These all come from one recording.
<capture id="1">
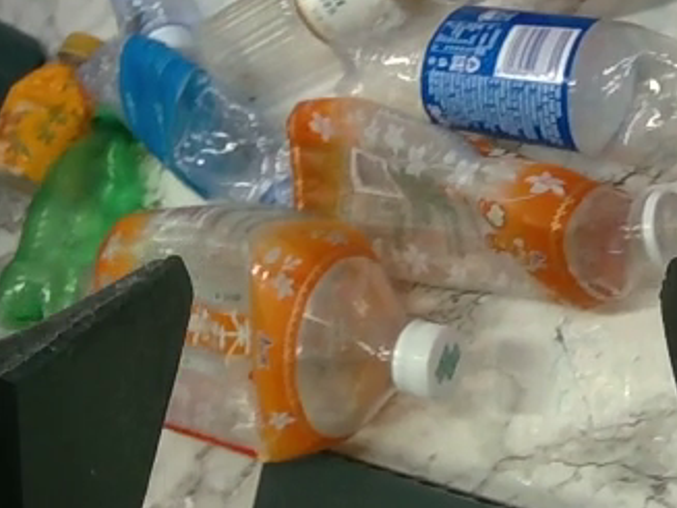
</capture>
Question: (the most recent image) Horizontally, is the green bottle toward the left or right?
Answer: left

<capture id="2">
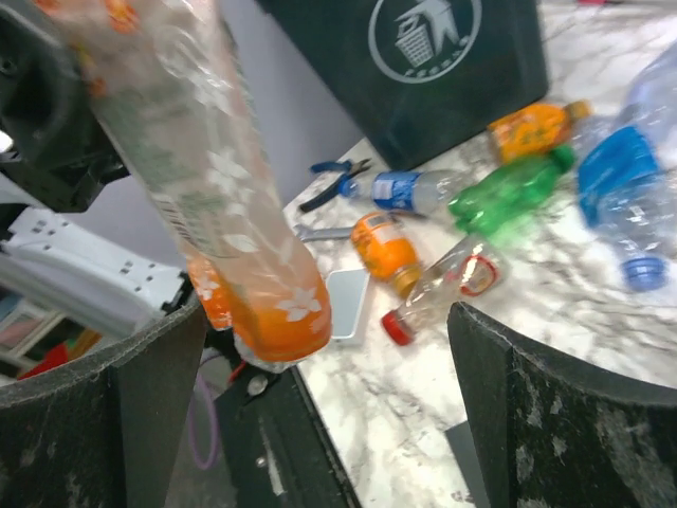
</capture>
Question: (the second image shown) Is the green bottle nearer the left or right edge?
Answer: right

